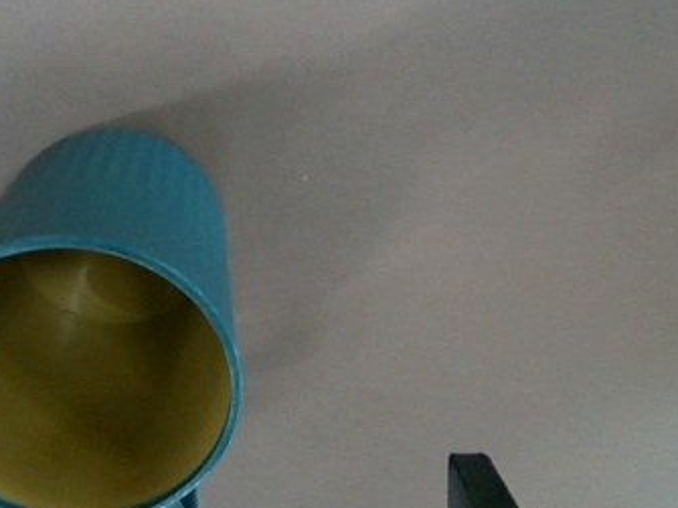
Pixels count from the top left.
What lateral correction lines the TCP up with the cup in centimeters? 5.2 cm to the left
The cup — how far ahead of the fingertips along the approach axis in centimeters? 8.5 cm
